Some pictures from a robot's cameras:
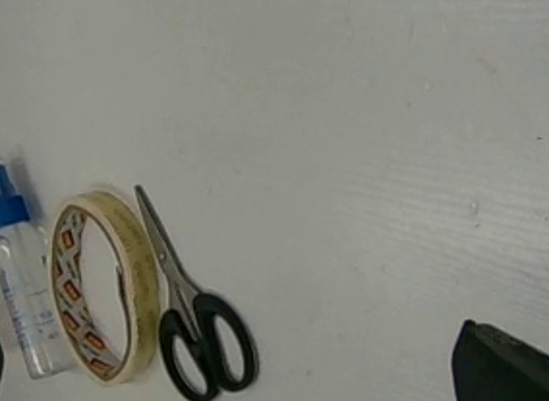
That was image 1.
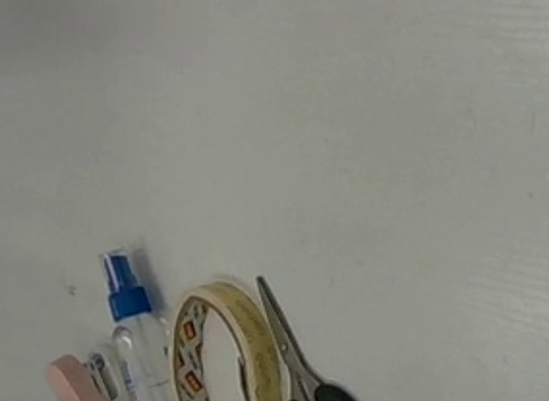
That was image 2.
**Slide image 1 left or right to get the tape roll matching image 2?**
right

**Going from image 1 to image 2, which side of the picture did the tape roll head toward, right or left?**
right

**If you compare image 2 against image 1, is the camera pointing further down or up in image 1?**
down

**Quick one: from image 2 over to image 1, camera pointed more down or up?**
down

